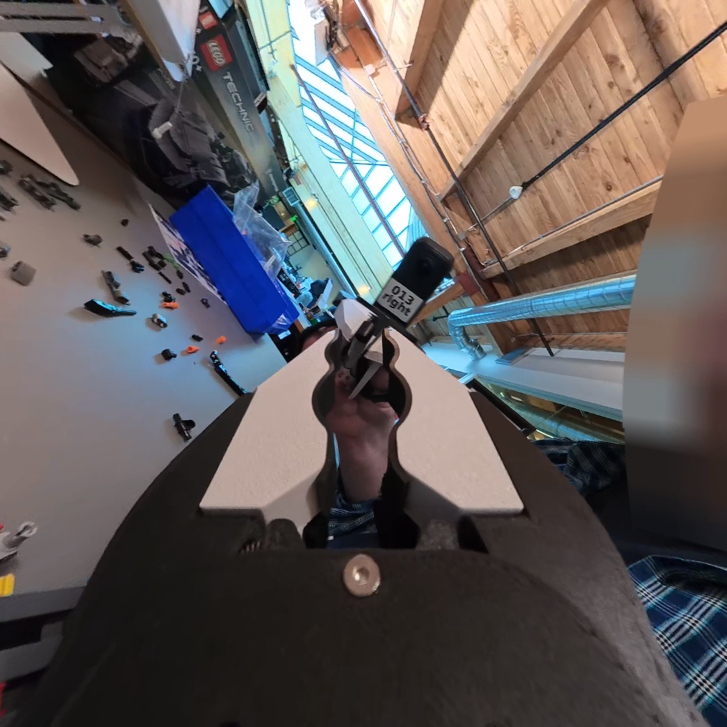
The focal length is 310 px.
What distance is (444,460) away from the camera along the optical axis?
0.239 feet

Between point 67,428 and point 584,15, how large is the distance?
314.9 centimetres

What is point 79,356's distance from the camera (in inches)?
7.86

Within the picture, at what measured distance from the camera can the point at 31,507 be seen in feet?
0.425

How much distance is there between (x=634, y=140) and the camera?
218.5 centimetres

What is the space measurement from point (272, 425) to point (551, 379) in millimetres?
3785

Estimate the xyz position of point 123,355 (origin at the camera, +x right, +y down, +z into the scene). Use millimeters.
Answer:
(-188, -6, 238)

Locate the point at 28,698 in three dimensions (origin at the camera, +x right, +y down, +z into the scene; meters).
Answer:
(-0.103, 0.103, 0.094)

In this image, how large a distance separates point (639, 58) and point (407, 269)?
297.7cm

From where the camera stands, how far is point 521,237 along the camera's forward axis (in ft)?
12.214

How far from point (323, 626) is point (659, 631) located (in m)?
0.258

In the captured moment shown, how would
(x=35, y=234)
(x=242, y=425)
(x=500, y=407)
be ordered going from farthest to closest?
(x=500, y=407)
(x=35, y=234)
(x=242, y=425)

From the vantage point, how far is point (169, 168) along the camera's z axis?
59.8cm

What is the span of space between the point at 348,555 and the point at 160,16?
456 mm

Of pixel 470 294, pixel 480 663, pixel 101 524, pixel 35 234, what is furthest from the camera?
pixel 470 294

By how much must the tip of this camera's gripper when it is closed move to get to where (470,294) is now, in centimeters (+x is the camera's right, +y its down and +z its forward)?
(157.4, -100.7, 433.6)

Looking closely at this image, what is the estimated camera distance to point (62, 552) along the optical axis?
0.426 feet

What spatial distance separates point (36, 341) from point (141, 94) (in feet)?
1.715

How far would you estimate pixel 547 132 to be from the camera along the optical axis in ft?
8.862

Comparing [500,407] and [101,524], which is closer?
[101,524]

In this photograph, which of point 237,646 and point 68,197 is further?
point 68,197

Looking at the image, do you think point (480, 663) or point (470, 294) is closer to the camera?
point (480, 663)

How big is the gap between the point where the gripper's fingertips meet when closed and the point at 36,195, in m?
0.314

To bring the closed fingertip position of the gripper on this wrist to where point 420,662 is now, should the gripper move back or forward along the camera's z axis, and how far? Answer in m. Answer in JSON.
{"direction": "back", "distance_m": 0.111}

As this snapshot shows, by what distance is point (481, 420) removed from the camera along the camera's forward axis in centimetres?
8.4

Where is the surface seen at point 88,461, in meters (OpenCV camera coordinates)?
(-0.148, 0.053, 0.164)

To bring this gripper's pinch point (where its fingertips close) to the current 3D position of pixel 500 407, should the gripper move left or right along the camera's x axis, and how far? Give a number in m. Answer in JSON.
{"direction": "right", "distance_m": 0.377}
